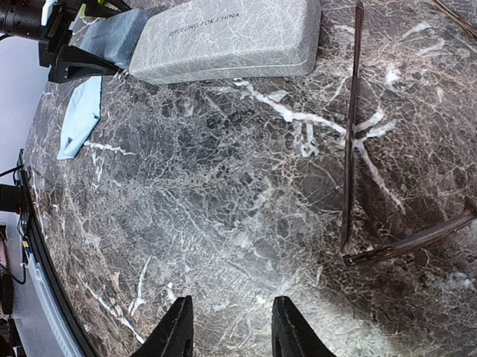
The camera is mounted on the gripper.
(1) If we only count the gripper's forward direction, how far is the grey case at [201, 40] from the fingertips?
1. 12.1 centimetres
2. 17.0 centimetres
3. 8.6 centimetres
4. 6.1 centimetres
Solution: 1. 12.1 centimetres
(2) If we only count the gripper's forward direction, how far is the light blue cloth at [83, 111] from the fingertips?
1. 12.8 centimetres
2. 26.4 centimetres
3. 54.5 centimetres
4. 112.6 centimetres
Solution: 2. 26.4 centimetres
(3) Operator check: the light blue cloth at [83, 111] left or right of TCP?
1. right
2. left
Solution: 2. left
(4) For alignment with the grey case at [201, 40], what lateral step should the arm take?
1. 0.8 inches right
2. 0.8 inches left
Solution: 2. 0.8 inches left
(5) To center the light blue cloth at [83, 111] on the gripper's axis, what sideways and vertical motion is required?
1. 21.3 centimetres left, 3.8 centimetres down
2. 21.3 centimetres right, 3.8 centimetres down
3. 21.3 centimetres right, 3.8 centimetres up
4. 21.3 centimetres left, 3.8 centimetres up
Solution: 4. 21.3 centimetres left, 3.8 centimetres up
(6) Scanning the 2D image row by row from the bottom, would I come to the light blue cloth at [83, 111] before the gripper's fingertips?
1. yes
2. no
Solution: 2. no
